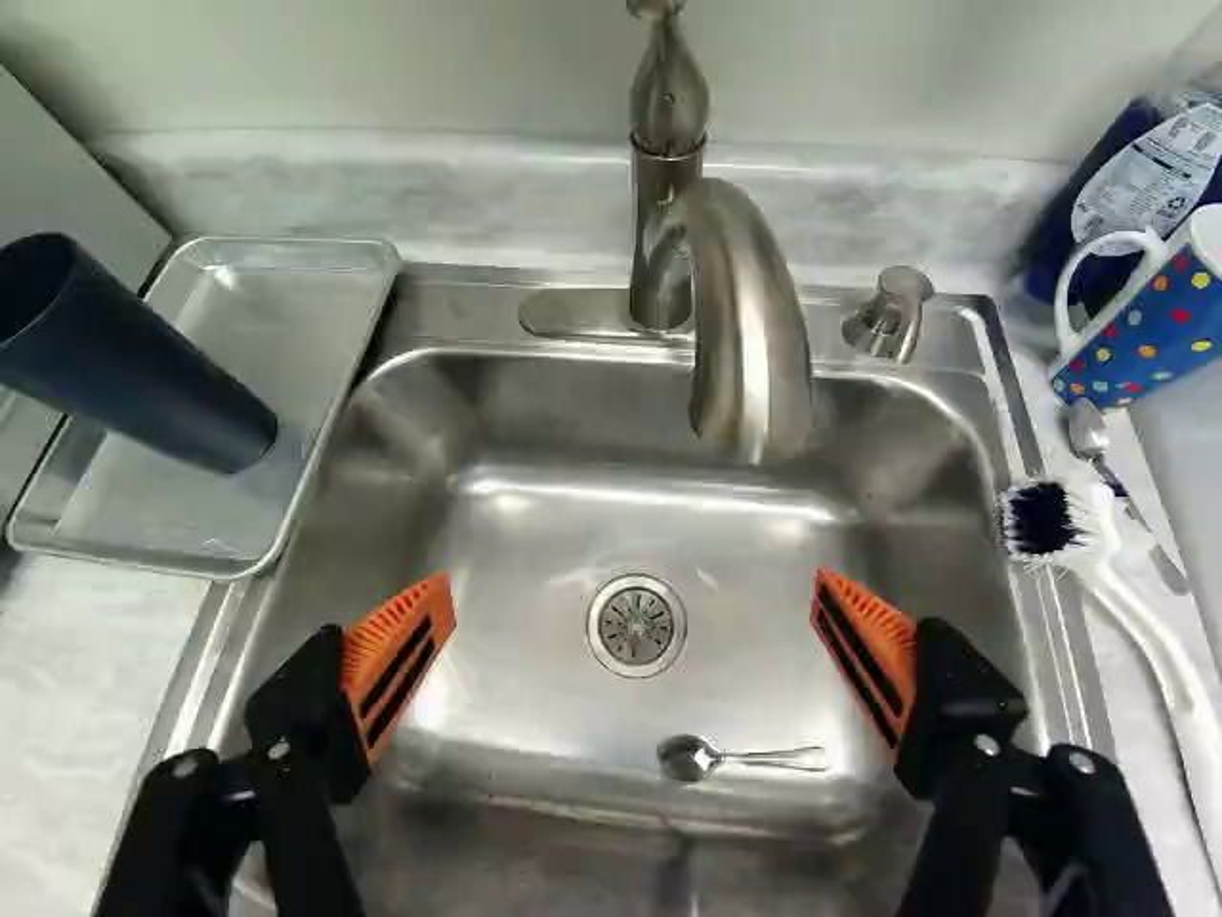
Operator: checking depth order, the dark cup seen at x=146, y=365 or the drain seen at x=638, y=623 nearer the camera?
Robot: dark cup
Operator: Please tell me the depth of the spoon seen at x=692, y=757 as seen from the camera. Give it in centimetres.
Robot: 46.7
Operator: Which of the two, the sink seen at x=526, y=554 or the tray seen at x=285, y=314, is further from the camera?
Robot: sink
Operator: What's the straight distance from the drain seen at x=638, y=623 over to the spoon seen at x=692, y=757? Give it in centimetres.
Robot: 14.3
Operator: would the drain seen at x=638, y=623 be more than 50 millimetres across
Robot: Yes
